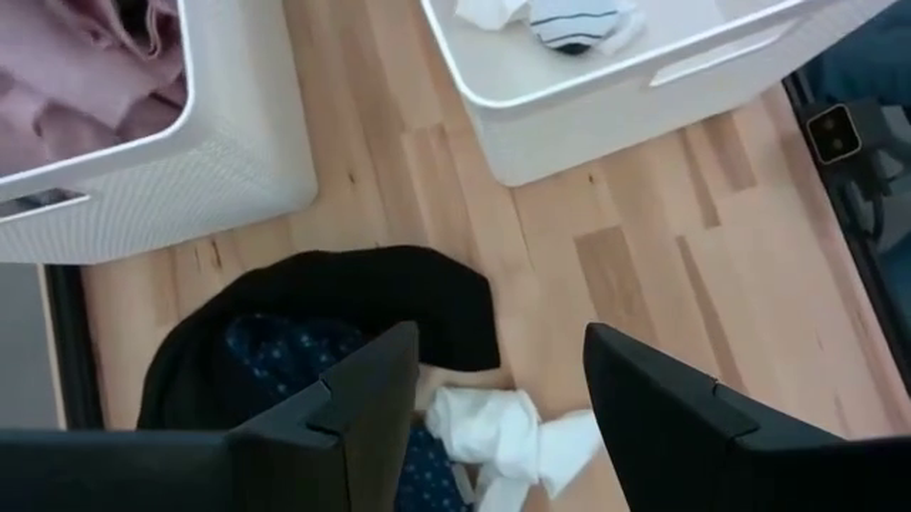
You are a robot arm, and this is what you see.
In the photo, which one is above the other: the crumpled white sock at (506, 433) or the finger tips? The finger tips
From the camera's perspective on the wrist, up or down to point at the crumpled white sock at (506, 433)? Down
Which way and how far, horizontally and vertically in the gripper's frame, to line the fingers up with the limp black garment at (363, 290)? Left by 8.8 centimetres and down by 9.4 centimetres
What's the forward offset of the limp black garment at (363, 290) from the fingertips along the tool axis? 24.3 centimetres
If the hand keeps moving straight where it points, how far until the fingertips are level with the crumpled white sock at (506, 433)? 20.4 centimetres
